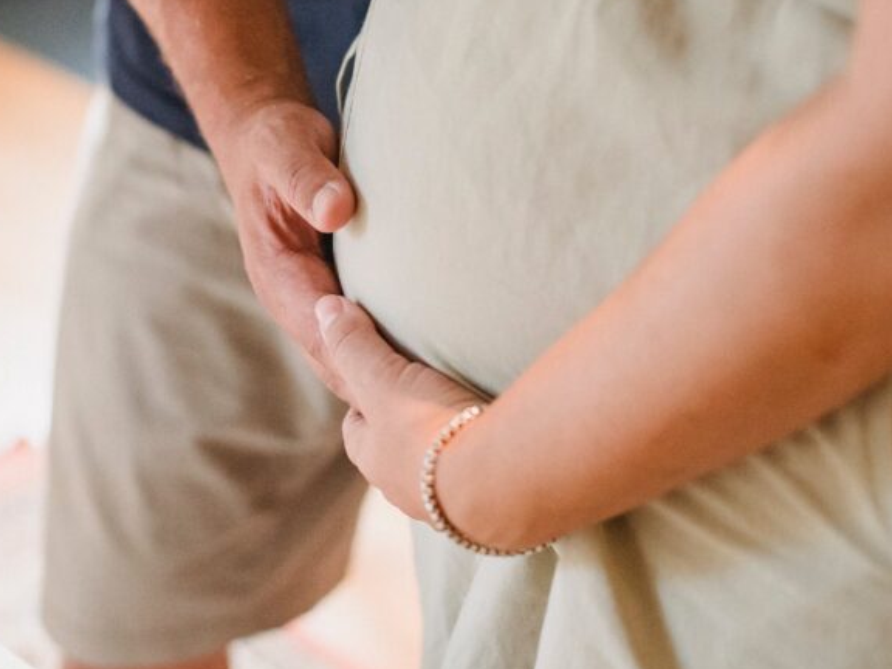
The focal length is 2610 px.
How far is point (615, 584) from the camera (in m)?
1.207
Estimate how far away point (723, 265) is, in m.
1.117
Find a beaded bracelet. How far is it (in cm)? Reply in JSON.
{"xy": [434, 493], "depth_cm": 122.5}
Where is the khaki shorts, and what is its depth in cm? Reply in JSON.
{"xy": [178, 423], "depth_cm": 155.0}
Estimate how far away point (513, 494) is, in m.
1.197
